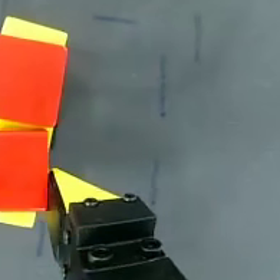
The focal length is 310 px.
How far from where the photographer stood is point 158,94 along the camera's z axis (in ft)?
0.78

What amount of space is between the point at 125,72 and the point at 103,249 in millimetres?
169

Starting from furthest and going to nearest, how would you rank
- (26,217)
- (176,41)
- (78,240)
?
(176,41) > (26,217) > (78,240)

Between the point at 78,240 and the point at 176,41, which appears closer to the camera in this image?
the point at 78,240

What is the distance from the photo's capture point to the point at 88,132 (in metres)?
0.22

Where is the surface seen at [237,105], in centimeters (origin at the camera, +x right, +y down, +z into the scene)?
(9.0, -2.5, 26.5)

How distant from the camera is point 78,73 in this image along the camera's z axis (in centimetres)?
21.7

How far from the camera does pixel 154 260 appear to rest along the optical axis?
80 mm

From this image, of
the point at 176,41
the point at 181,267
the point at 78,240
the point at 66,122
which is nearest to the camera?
the point at 78,240

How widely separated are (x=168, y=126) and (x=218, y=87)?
0.06m

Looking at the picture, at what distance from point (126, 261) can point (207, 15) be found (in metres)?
0.23

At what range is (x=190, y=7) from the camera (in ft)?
0.80

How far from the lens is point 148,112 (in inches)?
9.34

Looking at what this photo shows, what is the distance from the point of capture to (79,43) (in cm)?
21.5

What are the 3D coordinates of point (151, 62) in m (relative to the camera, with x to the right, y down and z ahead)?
(0.010, -0.059, 0.234)

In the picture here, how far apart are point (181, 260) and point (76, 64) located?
19.6 centimetres

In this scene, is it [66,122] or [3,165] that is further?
[66,122]

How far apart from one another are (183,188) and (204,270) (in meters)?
0.10

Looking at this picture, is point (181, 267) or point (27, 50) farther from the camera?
point (181, 267)

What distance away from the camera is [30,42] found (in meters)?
0.10

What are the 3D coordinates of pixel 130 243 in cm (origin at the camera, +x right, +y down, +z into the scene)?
(-0.1, 3.0, 8.6)

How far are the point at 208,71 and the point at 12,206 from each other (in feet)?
0.66

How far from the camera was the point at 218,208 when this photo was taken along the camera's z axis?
0.885 feet
